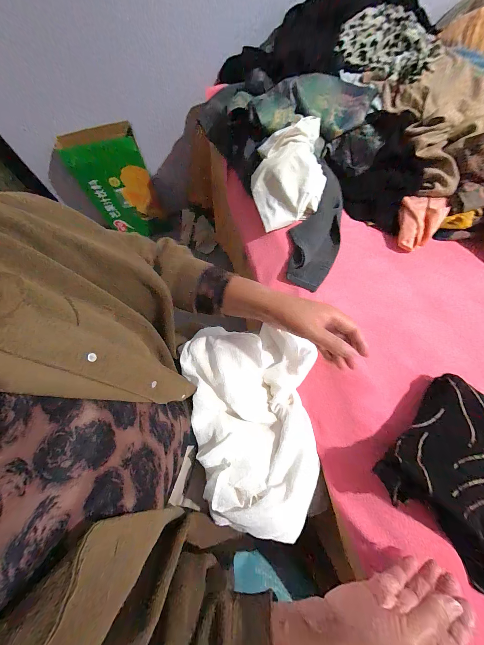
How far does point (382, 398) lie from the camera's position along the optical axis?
390 millimetres

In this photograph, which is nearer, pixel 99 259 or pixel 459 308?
pixel 99 259

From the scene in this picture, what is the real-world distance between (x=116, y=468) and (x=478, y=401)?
477 mm

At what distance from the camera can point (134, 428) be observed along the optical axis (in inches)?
9.86

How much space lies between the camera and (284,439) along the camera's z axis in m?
0.40

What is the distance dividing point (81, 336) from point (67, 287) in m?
0.06

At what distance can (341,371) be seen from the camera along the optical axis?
41.8cm

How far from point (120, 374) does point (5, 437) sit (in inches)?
3.69

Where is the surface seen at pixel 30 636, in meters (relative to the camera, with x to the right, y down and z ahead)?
(-0.104, 0.155, 0.115)

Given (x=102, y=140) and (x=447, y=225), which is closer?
(x=447, y=225)

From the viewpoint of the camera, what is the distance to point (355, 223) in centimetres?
54.3

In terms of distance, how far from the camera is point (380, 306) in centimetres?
46.7

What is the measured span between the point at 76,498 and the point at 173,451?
15.5cm

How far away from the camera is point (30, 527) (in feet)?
0.51

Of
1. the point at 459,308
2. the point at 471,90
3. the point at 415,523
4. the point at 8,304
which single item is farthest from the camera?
the point at 471,90

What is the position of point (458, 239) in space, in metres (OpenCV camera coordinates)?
(0.488, -0.187, 0.526)

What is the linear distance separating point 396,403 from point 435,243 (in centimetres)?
39.7

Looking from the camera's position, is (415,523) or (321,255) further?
(321,255)

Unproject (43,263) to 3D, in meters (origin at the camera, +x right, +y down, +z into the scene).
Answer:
(-0.186, -0.055, 0.219)

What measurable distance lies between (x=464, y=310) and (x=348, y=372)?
0.948 feet

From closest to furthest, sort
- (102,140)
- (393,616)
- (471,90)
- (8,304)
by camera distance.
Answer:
(8,304) → (393,616) → (471,90) → (102,140)

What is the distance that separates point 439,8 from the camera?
2.595 ft

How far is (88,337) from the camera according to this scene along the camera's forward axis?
223 millimetres
